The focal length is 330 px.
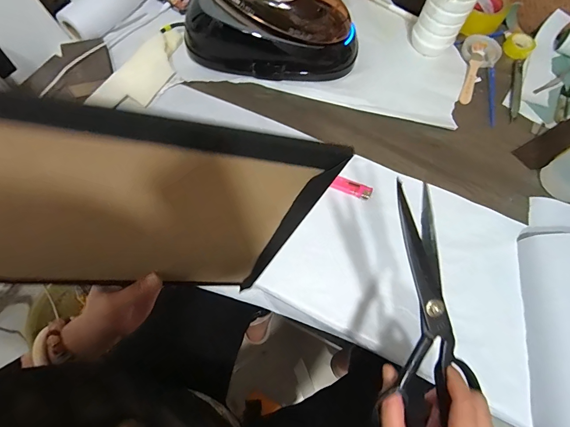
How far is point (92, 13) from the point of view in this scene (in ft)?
1.901

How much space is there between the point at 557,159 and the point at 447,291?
0.276 m

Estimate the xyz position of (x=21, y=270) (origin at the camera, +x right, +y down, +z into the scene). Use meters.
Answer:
(-0.240, 0.052, 0.302)

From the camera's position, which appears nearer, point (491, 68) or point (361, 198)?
point (361, 198)

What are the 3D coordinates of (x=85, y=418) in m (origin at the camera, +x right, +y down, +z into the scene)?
(-0.149, 0.153, 0.248)

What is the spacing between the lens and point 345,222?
49.1cm

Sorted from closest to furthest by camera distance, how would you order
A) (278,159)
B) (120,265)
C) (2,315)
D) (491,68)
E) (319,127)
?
1. (278,159)
2. (120,265)
3. (319,127)
4. (491,68)
5. (2,315)

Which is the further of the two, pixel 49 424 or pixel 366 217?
pixel 366 217

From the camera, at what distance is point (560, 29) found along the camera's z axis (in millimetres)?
655

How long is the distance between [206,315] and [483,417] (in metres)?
0.415

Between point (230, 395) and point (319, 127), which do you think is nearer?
point (319, 127)

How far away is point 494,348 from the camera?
440 millimetres

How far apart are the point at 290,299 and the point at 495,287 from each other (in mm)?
291

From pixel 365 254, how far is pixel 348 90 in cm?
30.6

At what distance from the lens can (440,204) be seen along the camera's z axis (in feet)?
1.636

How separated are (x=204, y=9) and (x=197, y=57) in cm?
8.6

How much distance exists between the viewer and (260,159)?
208 mm

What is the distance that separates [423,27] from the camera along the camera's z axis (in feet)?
1.940

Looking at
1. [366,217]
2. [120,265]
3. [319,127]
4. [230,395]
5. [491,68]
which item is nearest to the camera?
[120,265]

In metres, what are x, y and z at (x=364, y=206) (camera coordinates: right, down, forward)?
(0.120, -0.011, 0.502)

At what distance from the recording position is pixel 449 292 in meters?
0.463

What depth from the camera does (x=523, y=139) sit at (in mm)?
574

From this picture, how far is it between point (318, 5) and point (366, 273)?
1.431 feet
